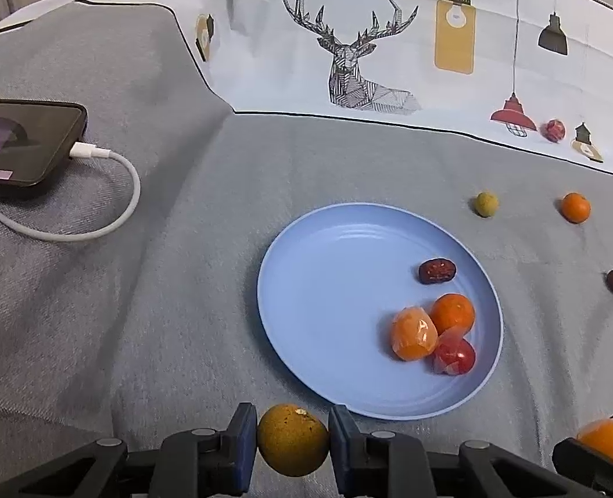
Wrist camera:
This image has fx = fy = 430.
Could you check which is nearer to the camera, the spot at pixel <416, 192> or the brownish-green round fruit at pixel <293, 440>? The brownish-green round fruit at pixel <293, 440>
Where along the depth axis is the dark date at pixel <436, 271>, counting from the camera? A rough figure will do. ~14 inches
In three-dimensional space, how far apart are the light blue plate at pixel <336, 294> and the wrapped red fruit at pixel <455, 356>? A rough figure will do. ~4 inches
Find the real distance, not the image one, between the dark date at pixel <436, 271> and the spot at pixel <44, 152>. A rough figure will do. ~12 inches
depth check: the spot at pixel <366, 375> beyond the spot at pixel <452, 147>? No
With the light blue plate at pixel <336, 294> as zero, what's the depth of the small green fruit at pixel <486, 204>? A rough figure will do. ~4 inches
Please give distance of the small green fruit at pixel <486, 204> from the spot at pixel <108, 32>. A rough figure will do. ~16 inches
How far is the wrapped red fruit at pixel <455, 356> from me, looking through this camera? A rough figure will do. ~12 inches
